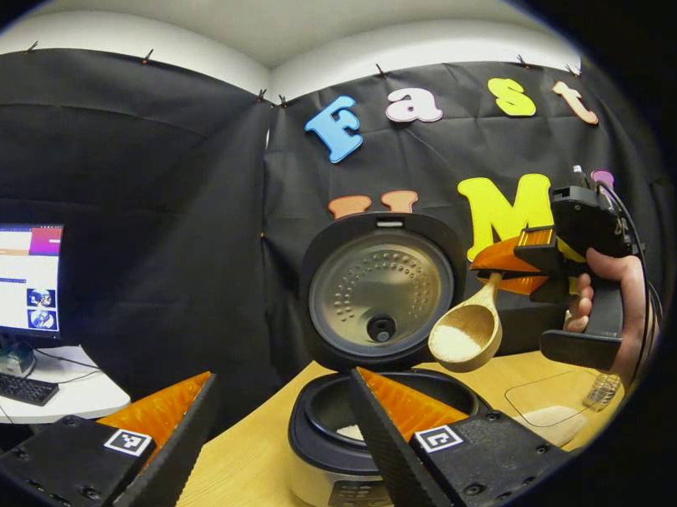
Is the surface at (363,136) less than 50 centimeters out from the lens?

No

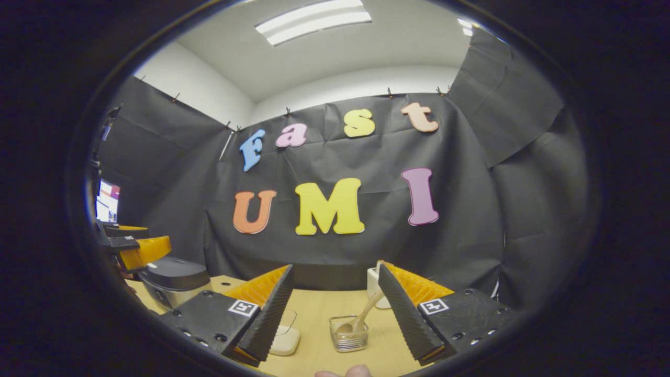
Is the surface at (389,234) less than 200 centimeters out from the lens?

Yes

